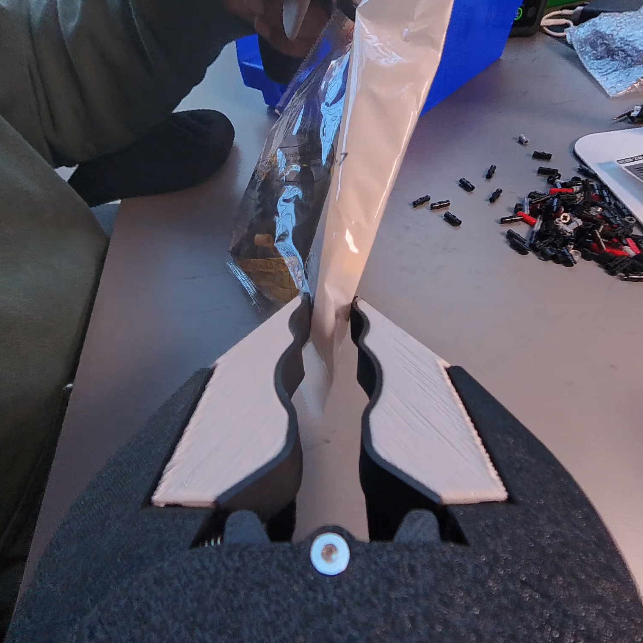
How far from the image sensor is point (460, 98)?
407 millimetres

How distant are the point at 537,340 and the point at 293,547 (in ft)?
0.70

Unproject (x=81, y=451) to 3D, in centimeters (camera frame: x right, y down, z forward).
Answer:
(-13.9, 7.6, 20.2)

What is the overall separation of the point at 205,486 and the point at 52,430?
0.688ft

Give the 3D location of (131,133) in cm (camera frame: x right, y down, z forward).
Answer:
(-18.8, -18.7, 35.5)

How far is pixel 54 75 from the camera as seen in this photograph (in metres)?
0.31

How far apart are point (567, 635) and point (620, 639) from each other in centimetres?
1.0

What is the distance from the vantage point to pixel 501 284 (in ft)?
0.78

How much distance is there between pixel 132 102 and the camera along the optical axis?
32.9 cm

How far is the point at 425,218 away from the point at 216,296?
184mm

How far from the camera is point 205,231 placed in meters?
0.31

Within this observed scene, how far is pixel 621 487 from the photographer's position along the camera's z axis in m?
0.16

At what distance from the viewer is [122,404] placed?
0.22 m

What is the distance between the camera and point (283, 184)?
0.592 feet

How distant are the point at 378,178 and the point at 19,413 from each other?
22.6 centimetres

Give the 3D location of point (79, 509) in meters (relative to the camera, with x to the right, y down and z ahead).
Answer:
(-0.043, 0.034, 0.062)

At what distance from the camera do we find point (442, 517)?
0.198ft
